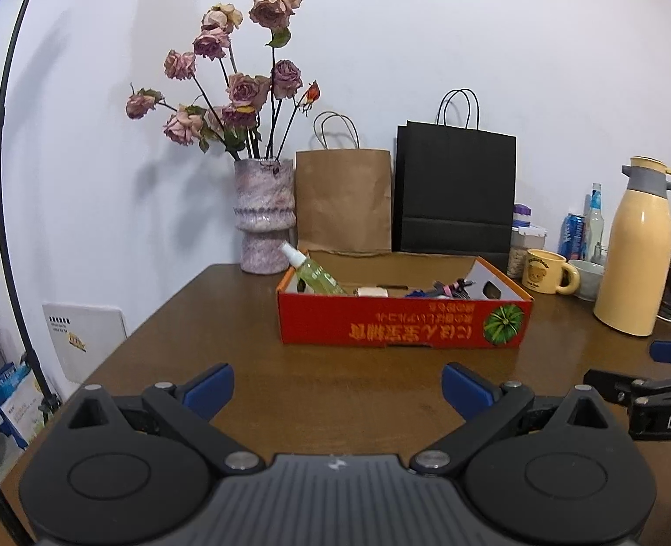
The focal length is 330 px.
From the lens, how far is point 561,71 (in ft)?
2.025

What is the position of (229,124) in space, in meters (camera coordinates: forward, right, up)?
(0.588, -0.214, 0.300)

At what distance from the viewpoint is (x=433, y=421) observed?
0.880ft

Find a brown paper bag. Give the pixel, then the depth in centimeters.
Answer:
(343, 201), 68.3 centimeters

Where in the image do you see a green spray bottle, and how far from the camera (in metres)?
[314,273], 0.467 metres

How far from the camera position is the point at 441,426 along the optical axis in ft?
0.856

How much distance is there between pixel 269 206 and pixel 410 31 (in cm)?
55.1

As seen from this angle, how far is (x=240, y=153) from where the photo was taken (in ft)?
2.132

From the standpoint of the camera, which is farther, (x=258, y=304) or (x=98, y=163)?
(x=98, y=163)

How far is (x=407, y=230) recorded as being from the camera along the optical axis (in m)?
0.652

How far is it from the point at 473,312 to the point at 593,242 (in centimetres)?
66.6

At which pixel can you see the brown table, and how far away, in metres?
(262, 334), 0.431 metres

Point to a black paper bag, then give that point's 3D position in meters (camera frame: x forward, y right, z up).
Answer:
(456, 192), at (0.628, 0.249, 0.168)

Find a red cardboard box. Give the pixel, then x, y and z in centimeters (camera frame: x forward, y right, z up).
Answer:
(402, 323), at (38.6, 8.0, -6.1)

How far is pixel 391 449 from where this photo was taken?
0.780 feet

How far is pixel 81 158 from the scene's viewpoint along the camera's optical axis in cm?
70.0

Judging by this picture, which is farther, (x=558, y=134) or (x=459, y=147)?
(x=558, y=134)

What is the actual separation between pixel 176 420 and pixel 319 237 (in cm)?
65.0

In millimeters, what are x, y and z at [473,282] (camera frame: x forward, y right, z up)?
(558, 251, -16)

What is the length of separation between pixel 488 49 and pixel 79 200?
121.0 centimetres

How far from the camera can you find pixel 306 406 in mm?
292

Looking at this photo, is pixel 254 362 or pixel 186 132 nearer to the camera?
pixel 254 362
